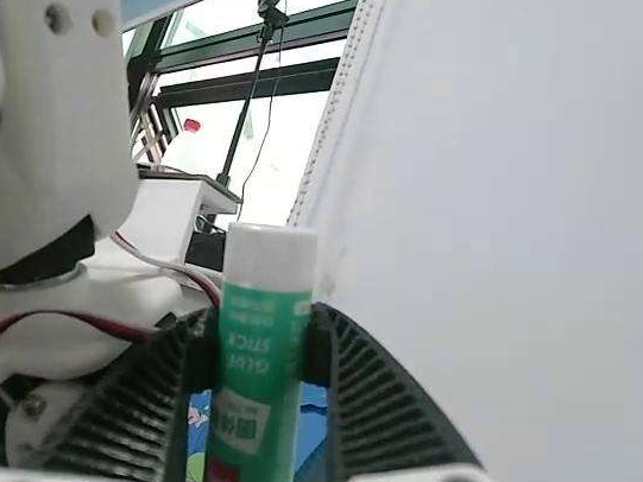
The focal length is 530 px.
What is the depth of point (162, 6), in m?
1.030
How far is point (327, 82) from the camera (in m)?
1.009
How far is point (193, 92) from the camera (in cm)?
140.5
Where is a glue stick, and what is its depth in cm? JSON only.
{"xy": [257, 380], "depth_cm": 12.0}
